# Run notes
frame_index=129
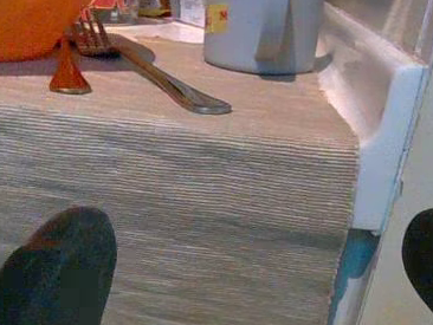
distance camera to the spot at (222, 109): 8.2in.
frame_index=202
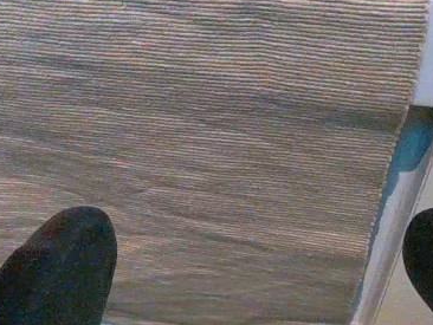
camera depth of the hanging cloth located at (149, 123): 7.2in.
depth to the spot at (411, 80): 6.1in.
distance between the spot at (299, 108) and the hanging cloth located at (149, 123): 2.2in.
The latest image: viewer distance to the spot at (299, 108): 6.6in.
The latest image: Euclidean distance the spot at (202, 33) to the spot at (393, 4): 2.4in.
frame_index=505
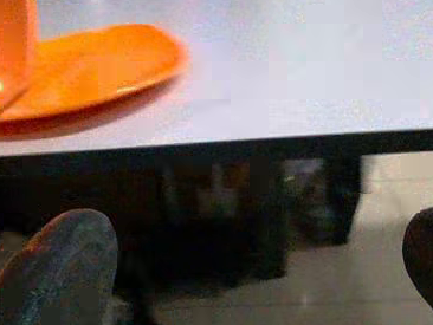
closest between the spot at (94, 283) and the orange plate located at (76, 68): The spot at (94, 283).
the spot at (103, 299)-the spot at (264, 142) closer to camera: The spot at (103, 299).
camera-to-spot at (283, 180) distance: 40.4in.
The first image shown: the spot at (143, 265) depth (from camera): 8.3in.
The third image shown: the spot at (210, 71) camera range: 15.3in.
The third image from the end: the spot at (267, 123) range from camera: 7.8in.
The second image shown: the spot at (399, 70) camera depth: 6.1in.
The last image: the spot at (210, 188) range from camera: 46.0in.
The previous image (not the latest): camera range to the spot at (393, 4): 5.8in.
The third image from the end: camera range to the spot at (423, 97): 6.4in.
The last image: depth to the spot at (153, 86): 14.3in.
